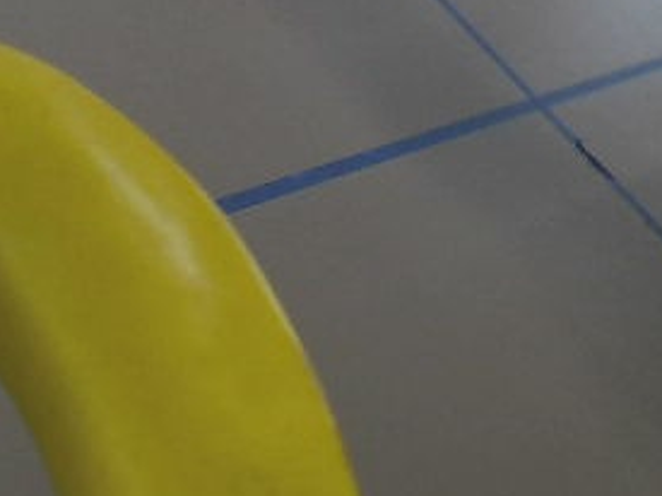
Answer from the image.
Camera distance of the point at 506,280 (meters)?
Depth: 0.668 m.

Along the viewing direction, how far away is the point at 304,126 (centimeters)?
Maybe 64.6 cm.

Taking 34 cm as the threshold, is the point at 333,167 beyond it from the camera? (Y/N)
Y.

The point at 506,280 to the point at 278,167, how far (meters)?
Approximately 0.157 m.

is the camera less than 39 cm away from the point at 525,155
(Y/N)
N.

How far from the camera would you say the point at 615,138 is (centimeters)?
Depth: 87.6 cm.

